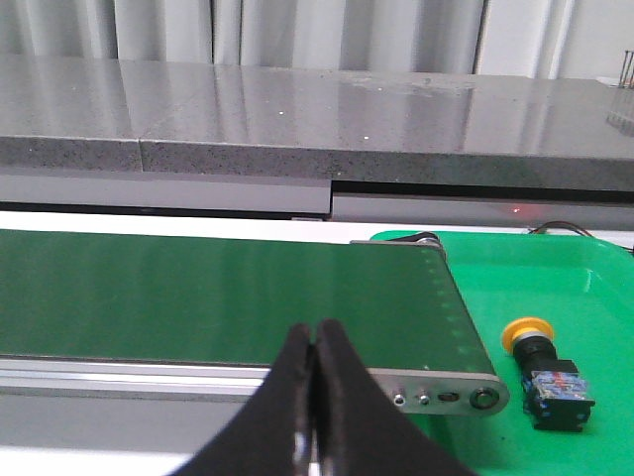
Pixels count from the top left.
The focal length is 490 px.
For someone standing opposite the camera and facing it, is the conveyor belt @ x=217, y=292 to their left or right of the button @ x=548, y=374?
Right.
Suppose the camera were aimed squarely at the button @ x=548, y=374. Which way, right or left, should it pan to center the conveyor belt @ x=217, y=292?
Left.
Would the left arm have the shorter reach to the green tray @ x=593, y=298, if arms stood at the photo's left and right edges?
No.
